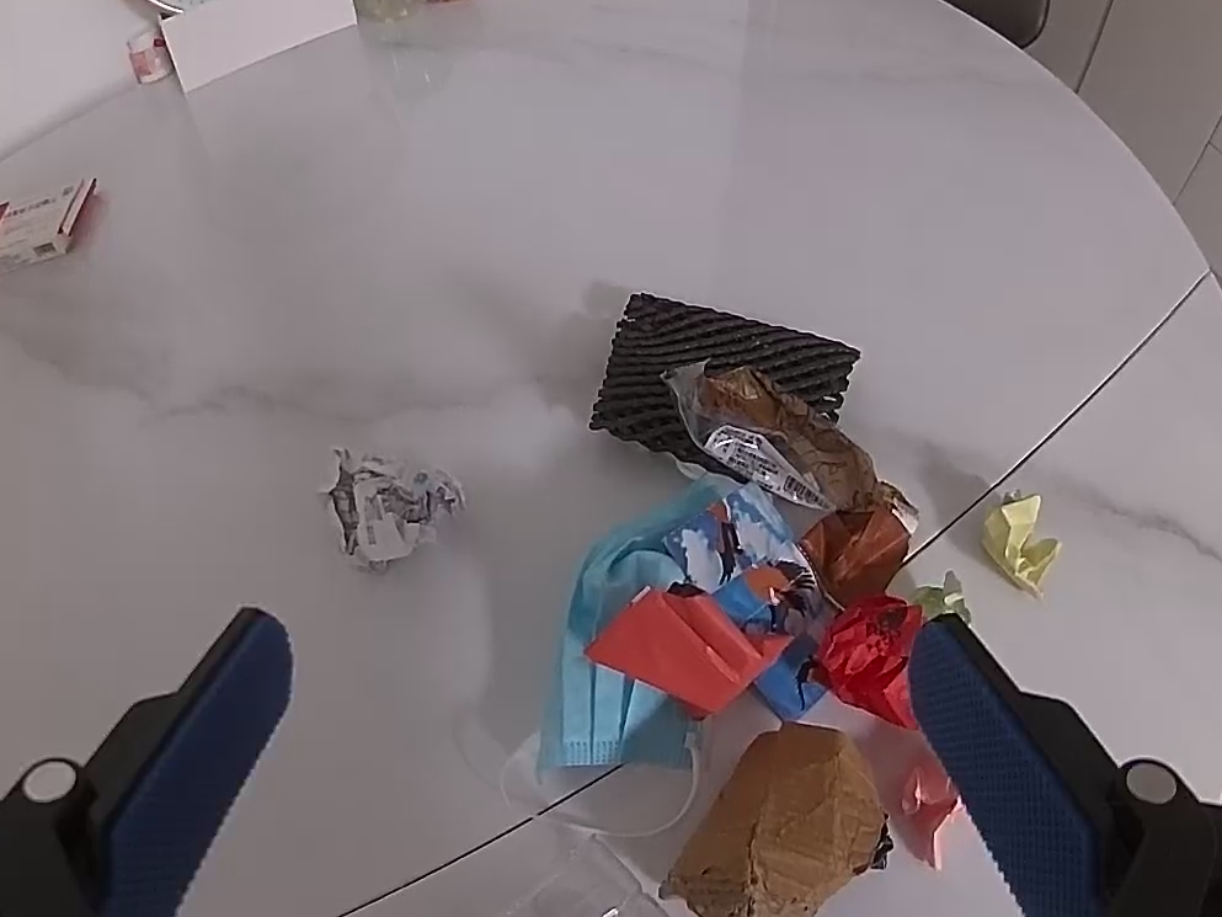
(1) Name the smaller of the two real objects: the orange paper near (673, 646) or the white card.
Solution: orange paper
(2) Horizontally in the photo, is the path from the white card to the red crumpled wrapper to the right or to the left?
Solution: right
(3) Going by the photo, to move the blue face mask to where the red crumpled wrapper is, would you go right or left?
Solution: right
